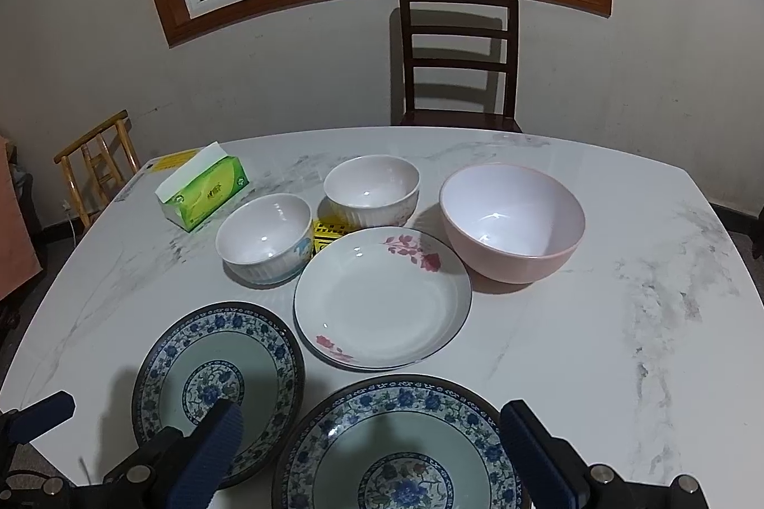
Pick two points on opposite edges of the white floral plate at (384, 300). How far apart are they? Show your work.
Real size ≈ 17.4 cm
Edges: (295, 326), (466, 272)
Size in pixels = √((466 − 295)² + (326 − 272)²) = 179 px
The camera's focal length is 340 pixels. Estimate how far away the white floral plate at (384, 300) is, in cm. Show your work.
Depth = focal length × real size / size in pixels = 340 × 17.4 / 179 = 33.1 cm
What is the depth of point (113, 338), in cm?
37.3
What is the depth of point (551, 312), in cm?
32.1
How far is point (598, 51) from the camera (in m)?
0.728
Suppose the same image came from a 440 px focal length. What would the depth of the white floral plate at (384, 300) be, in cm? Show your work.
Depth = focal length × real size / size in pixels = 440 × 17.4 / 179 = 42.8 cm
